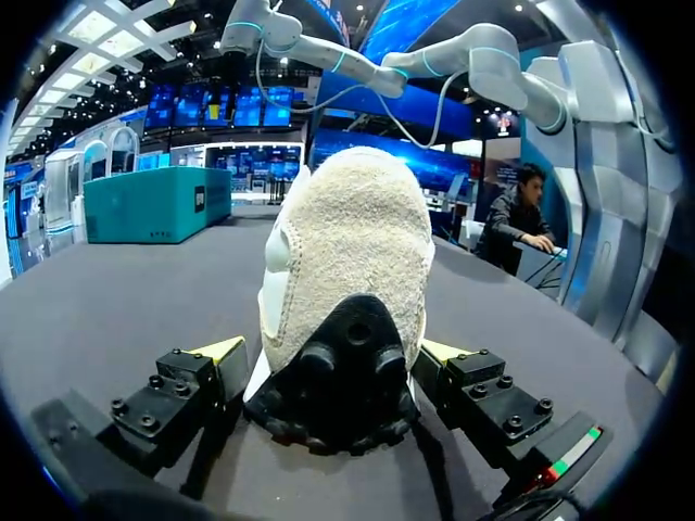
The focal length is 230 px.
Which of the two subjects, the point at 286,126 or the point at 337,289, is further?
the point at 286,126

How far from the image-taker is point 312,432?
75mm

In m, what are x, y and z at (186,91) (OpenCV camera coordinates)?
(-4.015, -4.369, 3.700)

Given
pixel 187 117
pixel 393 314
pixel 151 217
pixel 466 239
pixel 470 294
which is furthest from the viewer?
pixel 187 117

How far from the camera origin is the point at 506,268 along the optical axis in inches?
47.88

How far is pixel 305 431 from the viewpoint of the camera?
2.97 inches

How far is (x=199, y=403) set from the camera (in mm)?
52

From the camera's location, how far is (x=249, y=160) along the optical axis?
5.184 metres

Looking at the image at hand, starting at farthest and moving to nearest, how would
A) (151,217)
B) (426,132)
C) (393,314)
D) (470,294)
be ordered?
(426,132) > (151,217) > (470,294) > (393,314)

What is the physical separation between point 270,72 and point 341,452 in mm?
6401

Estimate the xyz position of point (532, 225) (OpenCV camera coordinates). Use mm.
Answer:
(1283, -232, 1127)

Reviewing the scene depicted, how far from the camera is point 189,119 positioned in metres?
4.101

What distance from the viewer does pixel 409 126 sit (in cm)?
234.1

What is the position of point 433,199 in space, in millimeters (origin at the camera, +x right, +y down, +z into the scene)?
(1134, -741, 2579)

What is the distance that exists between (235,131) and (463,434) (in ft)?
21.153

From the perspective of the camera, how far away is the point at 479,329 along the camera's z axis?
7.24 inches

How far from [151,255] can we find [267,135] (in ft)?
19.525

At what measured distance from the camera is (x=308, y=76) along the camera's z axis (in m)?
4.233

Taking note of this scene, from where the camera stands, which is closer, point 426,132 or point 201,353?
point 201,353

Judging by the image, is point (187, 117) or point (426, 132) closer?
point (426, 132)

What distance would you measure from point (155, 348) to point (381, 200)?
175 mm

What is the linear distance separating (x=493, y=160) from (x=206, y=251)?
526.1 centimetres
